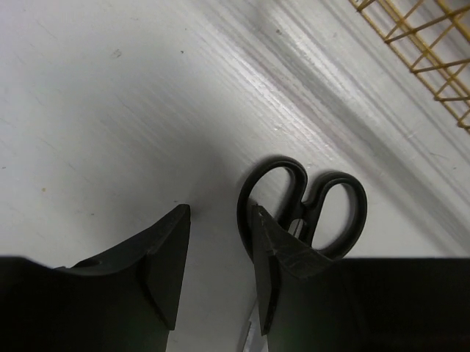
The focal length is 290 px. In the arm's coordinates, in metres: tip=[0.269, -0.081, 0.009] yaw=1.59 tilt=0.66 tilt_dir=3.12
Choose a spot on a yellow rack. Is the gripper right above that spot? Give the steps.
Yellow rack: at (427, 32)
Going straight down, the gripper lands at: (219, 209)
Gap right in the image ≈ 0.096 m
Gap up in the image ≈ 0.085 m
Image right, in the arm's axes = (cos(yaw), sin(yaw)) = (cos(1.59), sin(1.59)) = (-0.019, 1.000)
Image up, in the arm's axes = (-sin(yaw), cos(yaw)) = (-1.000, -0.019)
Move = gap right * image right + gap up * image up = 0.096 * (-0.019, 1.000) + 0.085 * (-1.000, -0.019) = (-0.087, 0.094) m
Goal = tip + move = (0.269, -0.081) + (-0.087, 0.094) = (0.182, 0.013) m
Length of the move = sqrt((-0.087)^2 + 0.094^2) = 0.128 m
Lined up (within 0.02 m)? 0.128 >= 0.02, so no
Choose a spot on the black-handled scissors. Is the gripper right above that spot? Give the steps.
Black-handled scissors: at (292, 210)
Going straight down, the gripper lands at: (219, 209)
Gap right in the image ≈ 0.037 m
Gap up in the image ≈ 0.000 m
Image right, in the arm's axes = (cos(yaw), sin(yaw)) = (cos(1.59), sin(1.59)) = (-0.019, 1.000)
Image up, in the arm's axes = (-sin(yaw), cos(yaw)) = (-1.000, -0.019)
Move = gap right * image right + gap up * image up = 0.037 * (-0.019, 1.000) + 0.000 * (-1.000, -0.019) = (-0.001, 0.037) m
Goal = tip + move = (0.269, -0.081) + (-0.001, 0.037) = (0.268, -0.044) m
Length of the move = sqrt((-0.001)^2 + 0.037^2) = 0.037 m
Lined up (within 0.02 m)? 0.037 >= 0.02, so no
